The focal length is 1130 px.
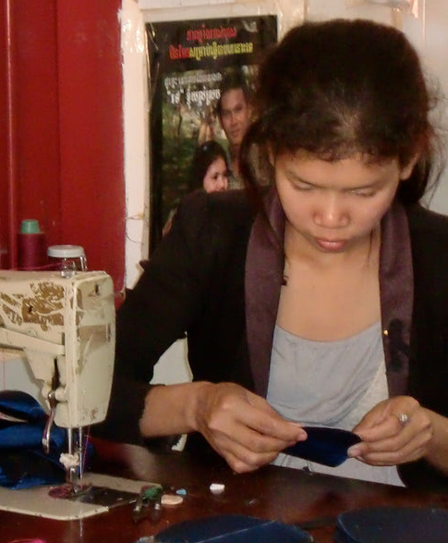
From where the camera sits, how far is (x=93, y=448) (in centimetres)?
153

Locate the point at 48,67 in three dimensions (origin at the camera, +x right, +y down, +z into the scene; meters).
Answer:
(-0.37, -0.42, 2.37)

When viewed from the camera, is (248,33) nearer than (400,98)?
No

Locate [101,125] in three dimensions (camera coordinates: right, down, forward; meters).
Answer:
(-0.25, -0.30, 2.36)

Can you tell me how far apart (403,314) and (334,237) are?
0.19 meters

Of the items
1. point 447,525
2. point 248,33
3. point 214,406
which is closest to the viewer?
point 447,525

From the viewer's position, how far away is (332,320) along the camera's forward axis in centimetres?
162

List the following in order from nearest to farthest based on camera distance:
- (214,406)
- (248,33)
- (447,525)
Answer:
(447,525), (214,406), (248,33)

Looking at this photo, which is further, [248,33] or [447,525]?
[248,33]

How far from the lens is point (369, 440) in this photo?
4.42ft

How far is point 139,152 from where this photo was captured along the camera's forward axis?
93.5 inches

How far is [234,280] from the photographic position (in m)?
1.66

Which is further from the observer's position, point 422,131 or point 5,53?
point 5,53

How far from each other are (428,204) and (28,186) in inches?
33.8

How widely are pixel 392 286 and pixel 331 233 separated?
182 millimetres

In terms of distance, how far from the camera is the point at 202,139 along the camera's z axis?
2.35 m

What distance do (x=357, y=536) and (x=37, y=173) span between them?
1.43 m

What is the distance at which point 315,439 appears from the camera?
1410 mm

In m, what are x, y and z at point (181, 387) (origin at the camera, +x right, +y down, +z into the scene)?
(-0.06, 0.16, 1.54)

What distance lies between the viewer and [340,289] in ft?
5.38

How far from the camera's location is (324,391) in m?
1.60

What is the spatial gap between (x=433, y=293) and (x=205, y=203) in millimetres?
366

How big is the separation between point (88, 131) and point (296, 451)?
113 centimetres
